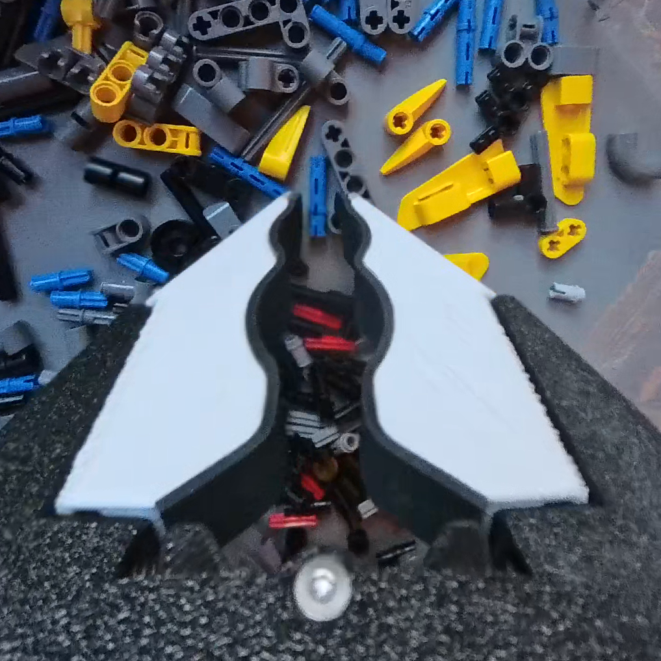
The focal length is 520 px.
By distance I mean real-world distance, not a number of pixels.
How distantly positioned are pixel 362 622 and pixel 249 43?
13.9 centimetres

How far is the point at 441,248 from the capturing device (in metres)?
0.16

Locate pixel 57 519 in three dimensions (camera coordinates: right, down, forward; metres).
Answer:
(-0.032, 0.021, 0.065)

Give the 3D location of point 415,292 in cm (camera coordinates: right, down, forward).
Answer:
(1.6, -0.9, 9.9)

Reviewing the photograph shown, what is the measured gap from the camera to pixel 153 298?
96 millimetres

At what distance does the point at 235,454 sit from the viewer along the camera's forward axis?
2.81 inches

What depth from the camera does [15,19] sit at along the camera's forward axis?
0.13m

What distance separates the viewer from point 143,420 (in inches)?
2.98

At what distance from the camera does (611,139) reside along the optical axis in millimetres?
154

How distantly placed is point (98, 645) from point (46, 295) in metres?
0.13

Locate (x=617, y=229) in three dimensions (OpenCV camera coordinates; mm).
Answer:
(94, -35, 168)

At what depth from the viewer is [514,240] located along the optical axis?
0.17 metres

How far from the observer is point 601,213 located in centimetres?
16.5

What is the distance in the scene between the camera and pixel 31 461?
0.232ft
